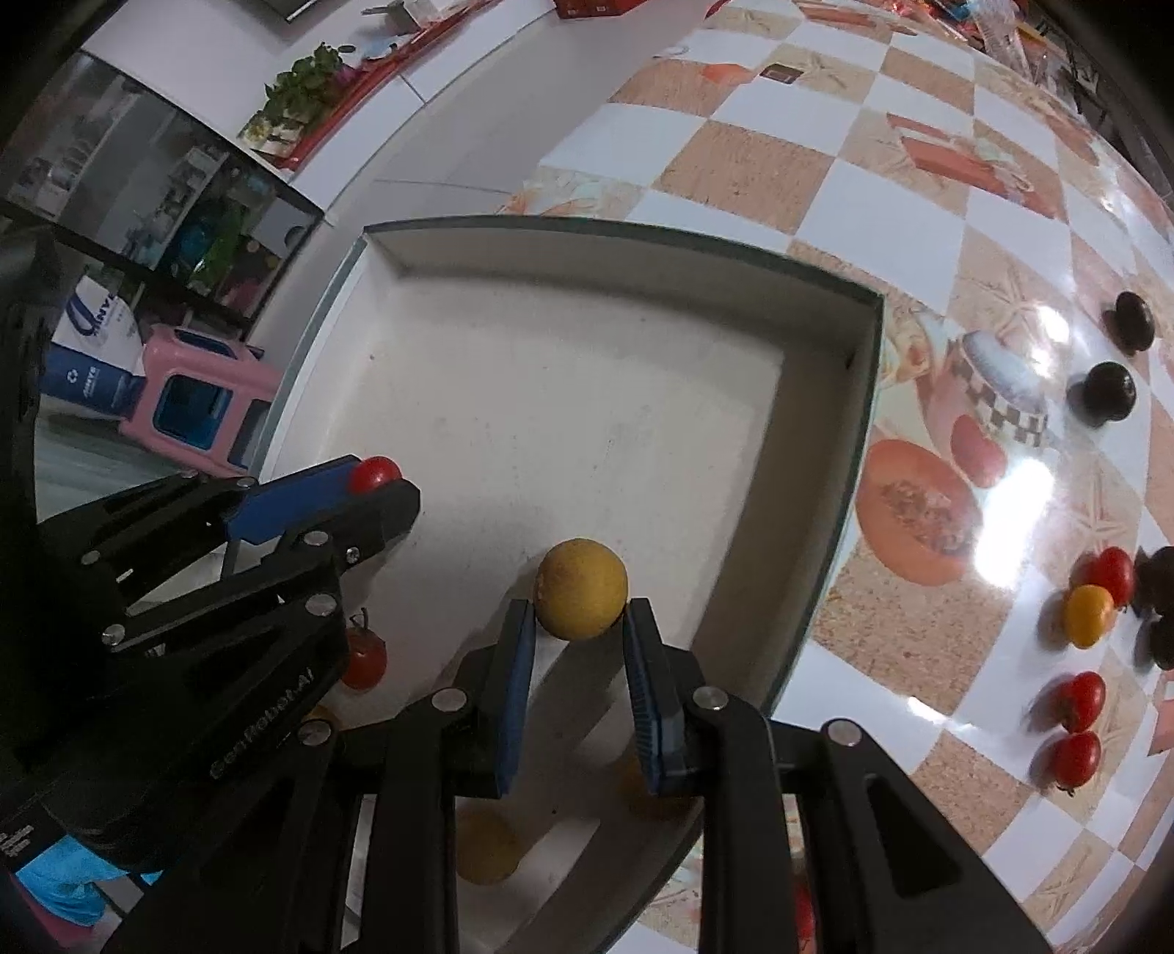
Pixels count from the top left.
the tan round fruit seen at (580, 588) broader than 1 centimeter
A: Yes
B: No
A

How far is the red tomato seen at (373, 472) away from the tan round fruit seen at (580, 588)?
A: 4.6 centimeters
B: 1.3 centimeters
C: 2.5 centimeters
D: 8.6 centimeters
D

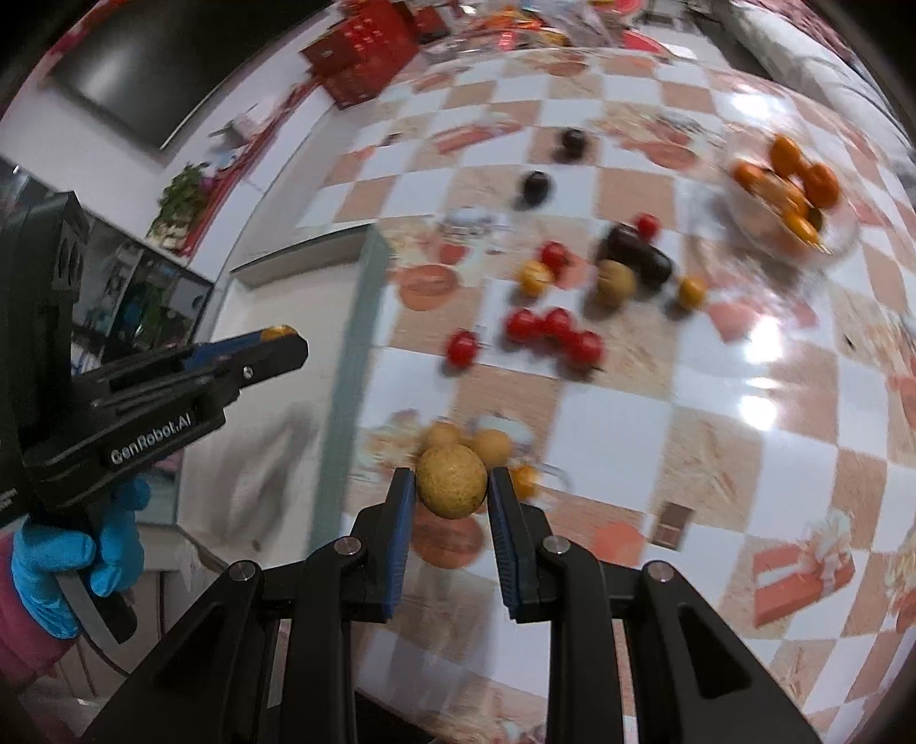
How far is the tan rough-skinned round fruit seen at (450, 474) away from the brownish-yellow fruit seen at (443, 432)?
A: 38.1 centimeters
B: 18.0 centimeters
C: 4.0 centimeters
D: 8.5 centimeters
D

